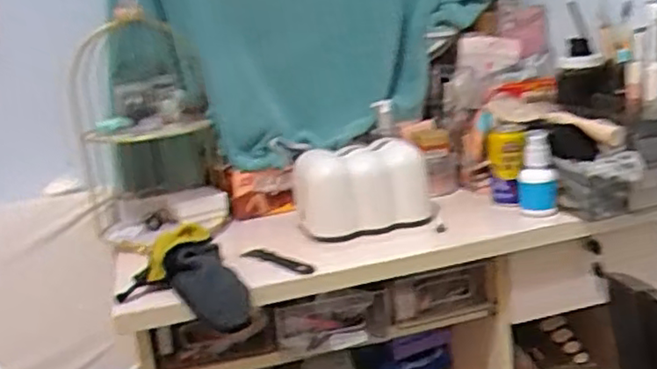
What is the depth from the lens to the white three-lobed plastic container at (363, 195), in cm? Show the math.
Edge pixels: (294, 201), (428, 179)
Actual size across the view: about 19.5 cm
Size in pixels = sqrt((428 - 294)^2 + (201 - 179)^2) = 136 px
Focal length: about 660 px
Depth = focal length * actual size / size in pixels = 660 * 19.5 / 136 = 94.6 cm
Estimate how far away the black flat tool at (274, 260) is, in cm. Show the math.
Edge pixels: (246, 251), (315, 271)
Actual size across the view: about 9.4 cm
Size in pixels = sqrt((315 - 246)^2 + (271 - 251)^2) = 72 px
Depth = focal length * actual size / size in pixels = 660 * 9.4 / 72 = 86.2 cm
